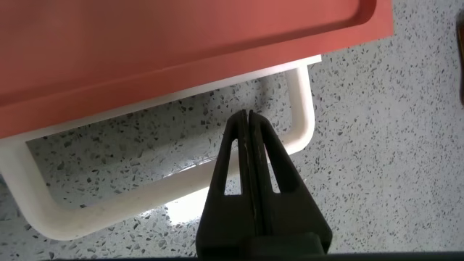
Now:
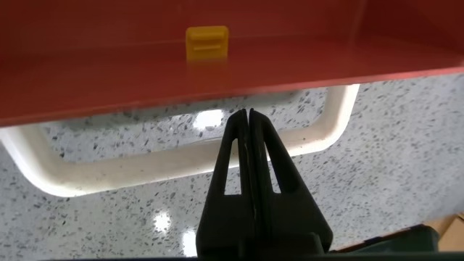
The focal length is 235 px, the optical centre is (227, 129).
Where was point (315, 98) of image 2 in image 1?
hidden
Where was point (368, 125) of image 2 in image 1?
[347, 233]
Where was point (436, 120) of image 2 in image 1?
[399, 210]
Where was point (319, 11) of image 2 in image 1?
hidden
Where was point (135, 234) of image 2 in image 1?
out of view
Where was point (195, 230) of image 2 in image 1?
out of view
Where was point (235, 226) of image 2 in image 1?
on the gripper
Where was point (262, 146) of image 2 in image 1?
on the gripper
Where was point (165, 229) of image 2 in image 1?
out of view
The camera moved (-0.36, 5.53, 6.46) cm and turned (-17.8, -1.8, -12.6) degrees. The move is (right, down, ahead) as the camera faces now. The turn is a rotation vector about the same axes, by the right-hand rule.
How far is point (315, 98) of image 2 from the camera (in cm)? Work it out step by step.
In image 1: hidden, so can't triangulate
Estimated depth ~ 15.3 cm
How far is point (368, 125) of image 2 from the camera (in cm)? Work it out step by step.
In image 1: (347, 233)
Lens distortion: small
With the camera's turn undone = (347, 233) rotated by (17.8, 1.8, 12.6) degrees = (328, 177)
Parallax in y = 177 - 125 = 52 px
Pixels from centre = 177 - 129 = 48 px
Depth = (focal length * move down - pixels from centre * move ahead) / parallax = (235 * 5.53 - 48 * 6.46) / 52 = (1299.55 - 310.08) / 52 = 989.47 / 52 = 19.0 cm
